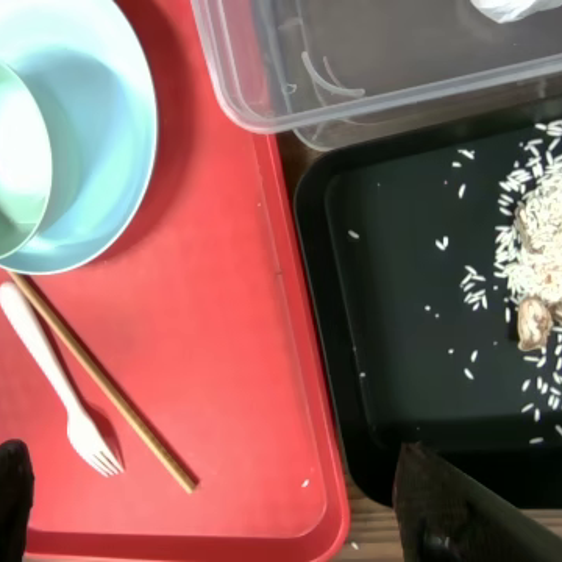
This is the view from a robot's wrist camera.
Does the white fork at 89,445 lie on the left-hand or right-hand side of the gripper?
left
After going 210 millimeters forward, am I still short of the plate at 66,41? Return a boolean.
True
would 410 millimeters of forward travel leave the gripper short of the thin wooden chopstick at 35,297
Return a boolean.
False
